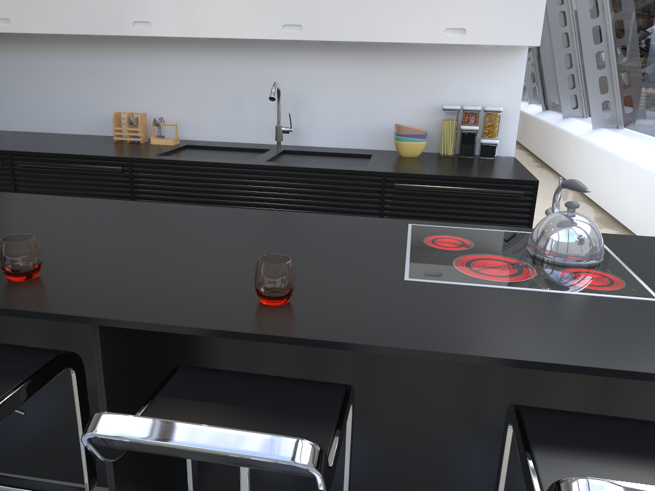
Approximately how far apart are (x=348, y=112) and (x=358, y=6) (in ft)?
2.33

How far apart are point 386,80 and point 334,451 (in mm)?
3026

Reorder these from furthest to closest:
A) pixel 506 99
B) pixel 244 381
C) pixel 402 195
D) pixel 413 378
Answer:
pixel 506 99 > pixel 402 195 > pixel 413 378 > pixel 244 381

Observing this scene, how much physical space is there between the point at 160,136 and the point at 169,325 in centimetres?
283

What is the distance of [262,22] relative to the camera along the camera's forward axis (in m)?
3.33

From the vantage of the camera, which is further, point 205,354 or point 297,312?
point 205,354

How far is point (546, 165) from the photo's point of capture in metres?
8.65

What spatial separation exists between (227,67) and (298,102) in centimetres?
53

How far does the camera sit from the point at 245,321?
1.24 m

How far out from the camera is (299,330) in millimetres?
1200

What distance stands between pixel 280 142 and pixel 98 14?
1340 millimetres

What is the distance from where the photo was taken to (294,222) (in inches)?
79.2

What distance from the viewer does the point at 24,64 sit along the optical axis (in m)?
3.99

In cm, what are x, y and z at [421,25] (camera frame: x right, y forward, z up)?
(53, 320, 124)

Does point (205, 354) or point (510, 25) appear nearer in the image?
point (205, 354)

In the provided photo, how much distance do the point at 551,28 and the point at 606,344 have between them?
26.8 ft

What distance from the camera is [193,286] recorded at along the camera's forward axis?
4.64ft

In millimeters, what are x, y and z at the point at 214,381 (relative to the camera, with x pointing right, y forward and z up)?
(-242, 1213, -291)

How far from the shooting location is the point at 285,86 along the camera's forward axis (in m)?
3.76

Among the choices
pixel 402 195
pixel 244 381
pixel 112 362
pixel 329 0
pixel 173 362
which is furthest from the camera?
pixel 329 0

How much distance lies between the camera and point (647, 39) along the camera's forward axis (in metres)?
5.63

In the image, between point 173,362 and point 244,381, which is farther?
point 173,362

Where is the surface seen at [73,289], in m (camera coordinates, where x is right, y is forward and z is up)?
(-0.62, 1.37, -0.11)
